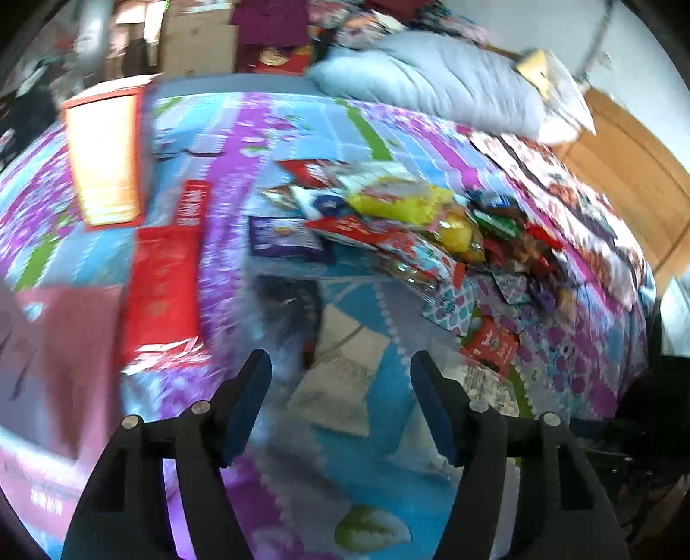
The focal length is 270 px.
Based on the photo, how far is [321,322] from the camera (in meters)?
0.185

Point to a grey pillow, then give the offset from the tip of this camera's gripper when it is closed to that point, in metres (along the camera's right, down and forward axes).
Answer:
[431, 86], offset (0.281, -0.685, 0.512)

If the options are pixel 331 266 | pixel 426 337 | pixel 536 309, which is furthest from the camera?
pixel 536 309

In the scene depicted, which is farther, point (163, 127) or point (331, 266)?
point (163, 127)

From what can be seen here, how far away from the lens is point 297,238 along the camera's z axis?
0.217 meters

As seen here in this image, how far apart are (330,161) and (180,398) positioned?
334mm

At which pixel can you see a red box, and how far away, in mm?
(164, 284), 151 mm

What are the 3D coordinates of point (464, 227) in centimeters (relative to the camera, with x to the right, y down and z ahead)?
(12.2, -6.1, 24.4)

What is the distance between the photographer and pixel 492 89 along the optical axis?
24.21 inches

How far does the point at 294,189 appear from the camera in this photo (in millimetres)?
244

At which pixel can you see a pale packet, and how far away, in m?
[337, 379], 0.160 m

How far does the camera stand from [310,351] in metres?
0.168

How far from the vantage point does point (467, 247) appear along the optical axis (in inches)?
9.59

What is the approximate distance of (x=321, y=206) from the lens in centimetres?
24.8

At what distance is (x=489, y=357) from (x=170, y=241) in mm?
265

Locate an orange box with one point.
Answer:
(104, 160)

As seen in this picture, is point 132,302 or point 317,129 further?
point 317,129

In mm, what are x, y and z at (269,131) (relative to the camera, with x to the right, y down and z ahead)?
(-127, -266, 382)

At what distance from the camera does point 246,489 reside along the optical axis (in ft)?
0.326

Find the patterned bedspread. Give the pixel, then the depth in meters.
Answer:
(379, 474), 0.124 meters

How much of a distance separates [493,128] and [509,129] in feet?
0.205

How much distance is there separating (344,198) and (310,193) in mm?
36
